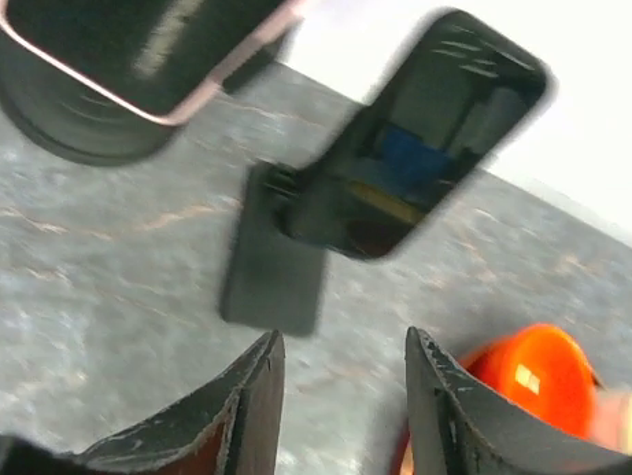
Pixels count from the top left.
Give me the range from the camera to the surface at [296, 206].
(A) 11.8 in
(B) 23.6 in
(A) 11.8 in
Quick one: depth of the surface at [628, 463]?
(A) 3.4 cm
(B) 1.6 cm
(A) 3.4 cm
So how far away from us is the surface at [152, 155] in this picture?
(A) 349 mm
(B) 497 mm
(A) 349 mm
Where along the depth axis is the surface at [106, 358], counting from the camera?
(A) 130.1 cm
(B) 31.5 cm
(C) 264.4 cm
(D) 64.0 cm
(B) 31.5 cm
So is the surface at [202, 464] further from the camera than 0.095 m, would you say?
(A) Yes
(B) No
(B) No
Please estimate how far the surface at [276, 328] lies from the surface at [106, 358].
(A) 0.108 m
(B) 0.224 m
(A) 0.108 m
